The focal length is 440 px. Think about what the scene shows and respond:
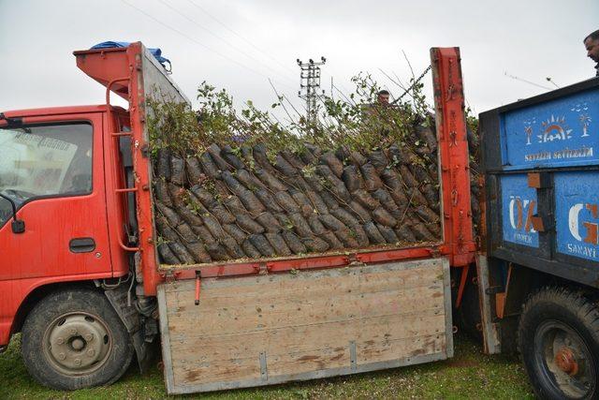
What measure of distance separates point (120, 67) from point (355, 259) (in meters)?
2.48

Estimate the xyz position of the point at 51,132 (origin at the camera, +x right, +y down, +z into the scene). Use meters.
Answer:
(-2.11, -0.57, 3.72)

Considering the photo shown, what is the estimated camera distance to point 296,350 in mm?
3598

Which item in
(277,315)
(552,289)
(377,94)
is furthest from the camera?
(377,94)

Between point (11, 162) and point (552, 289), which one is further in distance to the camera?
point (11, 162)

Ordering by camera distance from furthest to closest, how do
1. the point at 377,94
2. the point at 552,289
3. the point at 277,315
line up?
the point at 377,94, the point at 277,315, the point at 552,289

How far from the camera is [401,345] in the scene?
372 centimetres

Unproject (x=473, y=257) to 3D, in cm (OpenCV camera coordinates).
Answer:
(152, 50, 382)

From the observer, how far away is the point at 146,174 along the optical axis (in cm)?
343

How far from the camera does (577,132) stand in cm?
268

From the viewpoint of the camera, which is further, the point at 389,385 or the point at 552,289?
the point at 389,385

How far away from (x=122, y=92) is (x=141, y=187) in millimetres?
1134

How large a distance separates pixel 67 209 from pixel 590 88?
150 inches

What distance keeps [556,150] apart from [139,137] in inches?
118

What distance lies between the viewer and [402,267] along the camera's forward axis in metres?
3.68

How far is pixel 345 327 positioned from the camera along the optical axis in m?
3.64

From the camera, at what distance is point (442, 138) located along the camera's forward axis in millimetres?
3711

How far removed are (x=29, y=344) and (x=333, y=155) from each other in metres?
3.03

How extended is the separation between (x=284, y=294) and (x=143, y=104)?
188 cm

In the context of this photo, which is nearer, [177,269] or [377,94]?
[177,269]

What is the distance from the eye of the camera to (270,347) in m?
3.57

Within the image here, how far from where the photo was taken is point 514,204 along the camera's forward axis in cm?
327

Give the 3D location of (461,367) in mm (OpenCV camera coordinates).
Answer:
(1438, 1484, 3863)
